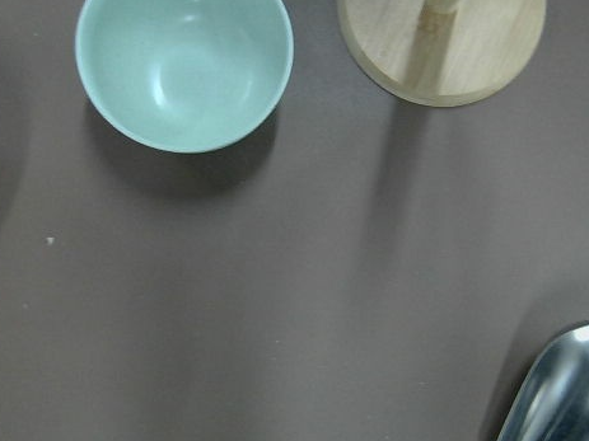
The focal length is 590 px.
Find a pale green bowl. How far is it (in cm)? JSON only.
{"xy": [183, 40], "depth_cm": 41.6}
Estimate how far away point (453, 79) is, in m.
0.419
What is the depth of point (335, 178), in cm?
42.3
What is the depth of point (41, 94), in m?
0.421
